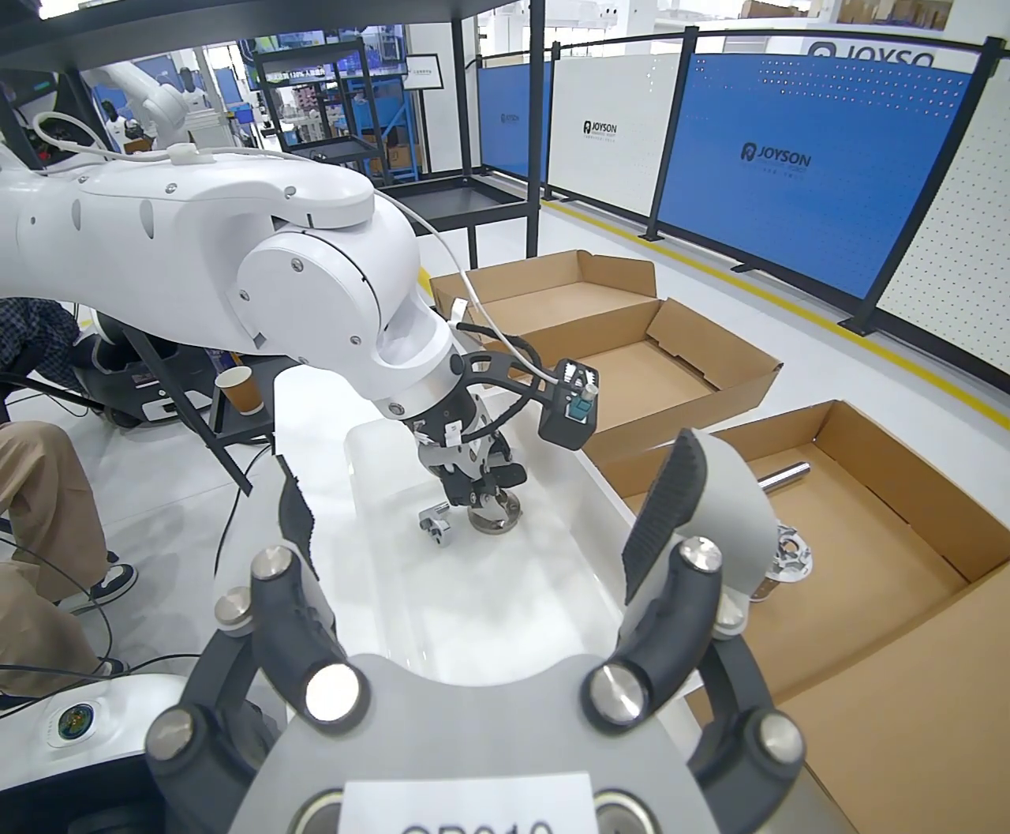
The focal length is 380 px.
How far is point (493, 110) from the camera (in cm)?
316.1
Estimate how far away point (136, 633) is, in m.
0.847
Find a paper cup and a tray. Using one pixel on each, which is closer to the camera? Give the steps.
Paper cup: pixel (236, 392), depth ≈ 83.5 cm
Tray: pixel (490, 609), depth ≈ 31.7 cm
Comparison: 31.7 < 83.5
Closer to the camera: tray
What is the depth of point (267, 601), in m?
0.071
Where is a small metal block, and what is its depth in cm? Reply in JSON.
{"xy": [435, 526], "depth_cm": 36.5}
